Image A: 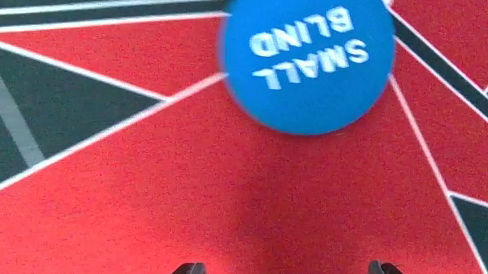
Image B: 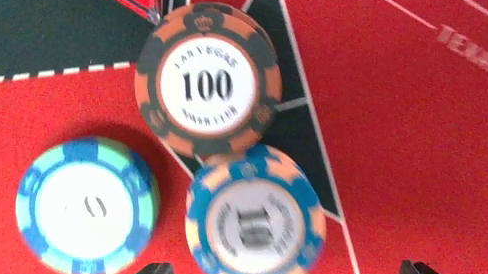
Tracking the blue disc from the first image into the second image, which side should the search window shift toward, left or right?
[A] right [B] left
[B]

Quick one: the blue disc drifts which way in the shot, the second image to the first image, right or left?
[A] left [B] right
[B]

